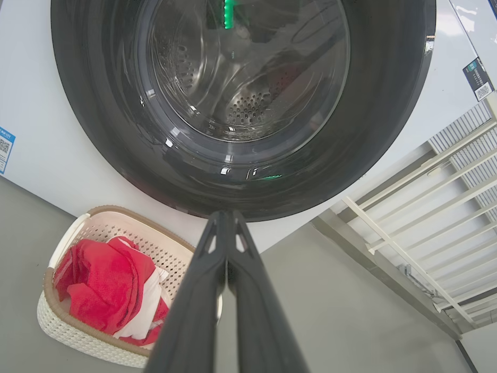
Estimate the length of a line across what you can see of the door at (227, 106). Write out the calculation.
Actual span ≈ 48.8 cm
Opposite edges: (71, 106), (414, 106)
Span in the image = 414 − 71 = 343 px
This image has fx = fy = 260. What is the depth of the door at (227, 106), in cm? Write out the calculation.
Distance from the camera = focal length × actual span / span in the image = 260 × 48.8 / 343 = 37.0 cm
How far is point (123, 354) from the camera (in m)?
0.365
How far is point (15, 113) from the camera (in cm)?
43.5
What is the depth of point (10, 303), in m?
0.400
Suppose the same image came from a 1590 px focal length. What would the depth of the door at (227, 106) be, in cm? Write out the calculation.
Distance from the camera = focal length × actual span / span in the image = 1590 × 48.8 / 343 = 226.2 cm
